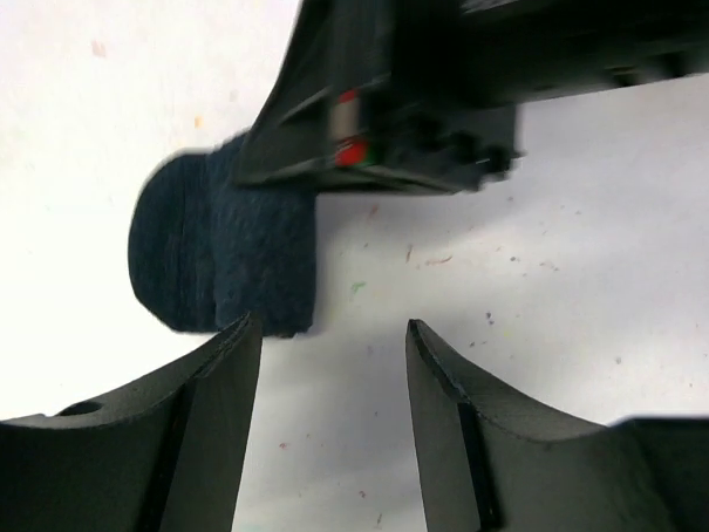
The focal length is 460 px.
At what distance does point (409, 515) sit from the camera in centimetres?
20.9

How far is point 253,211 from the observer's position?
0.606 feet

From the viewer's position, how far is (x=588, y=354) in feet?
0.772

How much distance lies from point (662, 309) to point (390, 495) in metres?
0.175

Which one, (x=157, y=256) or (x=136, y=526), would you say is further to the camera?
(x=157, y=256)

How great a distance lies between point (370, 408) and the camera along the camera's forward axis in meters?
0.212

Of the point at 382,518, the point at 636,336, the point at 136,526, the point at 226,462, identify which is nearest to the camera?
the point at 136,526

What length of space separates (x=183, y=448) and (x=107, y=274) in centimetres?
14.4

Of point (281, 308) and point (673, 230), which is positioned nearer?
point (281, 308)

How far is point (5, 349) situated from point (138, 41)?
15.0 cm

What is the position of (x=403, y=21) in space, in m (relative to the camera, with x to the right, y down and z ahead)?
(0.012, -0.059, 0.111)

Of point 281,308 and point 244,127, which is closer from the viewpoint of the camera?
point 281,308

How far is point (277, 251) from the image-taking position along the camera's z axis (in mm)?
183

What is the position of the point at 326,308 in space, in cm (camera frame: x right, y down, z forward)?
(-1.3, 2.0, 21.5)

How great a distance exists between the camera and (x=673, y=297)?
0.249 metres

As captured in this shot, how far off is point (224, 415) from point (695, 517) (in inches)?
3.72

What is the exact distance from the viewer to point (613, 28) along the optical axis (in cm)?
9.4

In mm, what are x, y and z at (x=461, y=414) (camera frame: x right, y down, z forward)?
(18, 25, 76)

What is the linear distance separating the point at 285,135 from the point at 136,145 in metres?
0.087

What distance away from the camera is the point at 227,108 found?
21.9 cm

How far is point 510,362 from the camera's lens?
227 millimetres

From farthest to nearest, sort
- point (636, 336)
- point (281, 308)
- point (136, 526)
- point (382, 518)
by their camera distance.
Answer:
point (636, 336)
point (382, 518)
point (281, 308)
point (136, 526)

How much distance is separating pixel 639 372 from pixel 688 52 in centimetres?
19.5
